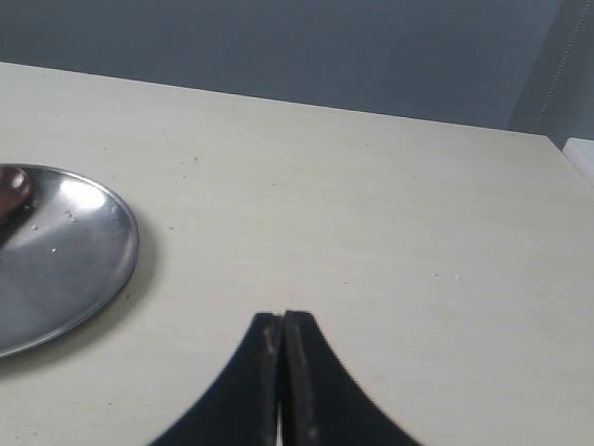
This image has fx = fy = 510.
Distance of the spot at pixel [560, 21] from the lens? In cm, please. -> 87.6 centimetres
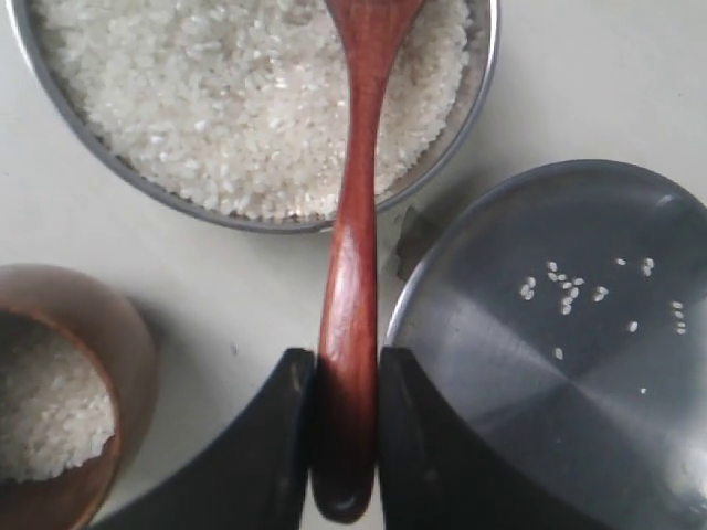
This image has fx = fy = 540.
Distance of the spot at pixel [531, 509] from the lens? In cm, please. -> 6.3 centimetres
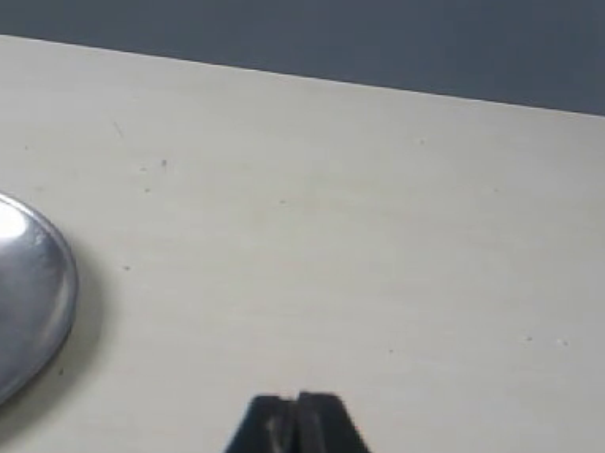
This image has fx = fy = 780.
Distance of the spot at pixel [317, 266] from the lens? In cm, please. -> 44.9 centimetres
